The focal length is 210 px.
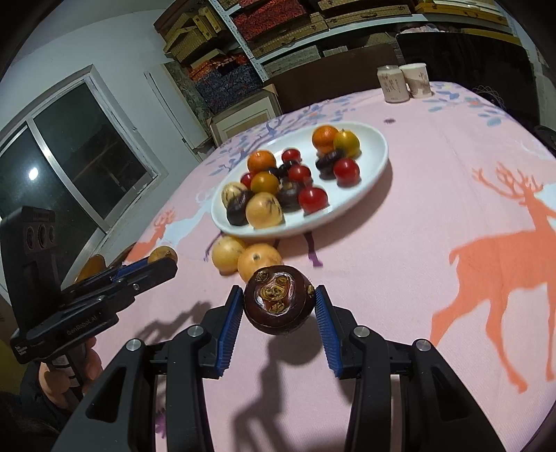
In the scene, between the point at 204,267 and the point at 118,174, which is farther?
the point at 118,174

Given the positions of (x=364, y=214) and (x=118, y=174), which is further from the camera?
(x=118, y=174)

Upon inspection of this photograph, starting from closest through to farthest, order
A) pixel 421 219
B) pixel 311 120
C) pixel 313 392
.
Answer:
pixel 313 392
pixel 421 219
pixel 311 120

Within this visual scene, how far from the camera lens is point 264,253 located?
0.190 metres

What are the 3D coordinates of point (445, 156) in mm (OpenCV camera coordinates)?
(212, -103, 199)

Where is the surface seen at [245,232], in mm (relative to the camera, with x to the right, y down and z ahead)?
(-34, -5, 214)

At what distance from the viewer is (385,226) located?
18.4 centimetres

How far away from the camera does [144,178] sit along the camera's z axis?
4.249 feet

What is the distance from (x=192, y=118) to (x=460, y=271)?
1886 millimetres

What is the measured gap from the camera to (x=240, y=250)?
0.223 m

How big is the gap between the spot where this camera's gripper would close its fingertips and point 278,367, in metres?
0.063

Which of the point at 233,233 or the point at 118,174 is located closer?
the point at 233,233

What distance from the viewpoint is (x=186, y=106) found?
1393 mm

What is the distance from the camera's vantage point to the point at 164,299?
0.853 ft

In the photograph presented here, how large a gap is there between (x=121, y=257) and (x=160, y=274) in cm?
87.8

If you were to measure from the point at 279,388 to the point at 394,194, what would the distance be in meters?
0.213

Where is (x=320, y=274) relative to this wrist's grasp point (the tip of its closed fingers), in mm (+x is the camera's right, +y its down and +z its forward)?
(35, -4, 55)

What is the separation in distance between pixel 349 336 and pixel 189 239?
32.3 cm

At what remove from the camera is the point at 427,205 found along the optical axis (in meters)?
0.173

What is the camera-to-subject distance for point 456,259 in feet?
0.413

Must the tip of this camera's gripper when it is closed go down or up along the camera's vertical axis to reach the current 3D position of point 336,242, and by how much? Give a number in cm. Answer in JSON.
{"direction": "up", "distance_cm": 3.1}

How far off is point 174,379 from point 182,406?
0.037 ft

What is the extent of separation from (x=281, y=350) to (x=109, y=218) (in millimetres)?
1465

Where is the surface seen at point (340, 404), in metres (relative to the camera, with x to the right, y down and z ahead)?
(0.039, 0.107, 0.103)

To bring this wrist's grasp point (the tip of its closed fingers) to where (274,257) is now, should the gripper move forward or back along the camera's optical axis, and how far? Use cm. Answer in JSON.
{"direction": "forward", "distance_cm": 6.0}

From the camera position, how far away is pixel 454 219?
14.7cm

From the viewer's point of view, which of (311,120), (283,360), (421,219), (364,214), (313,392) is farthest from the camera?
(311,120)
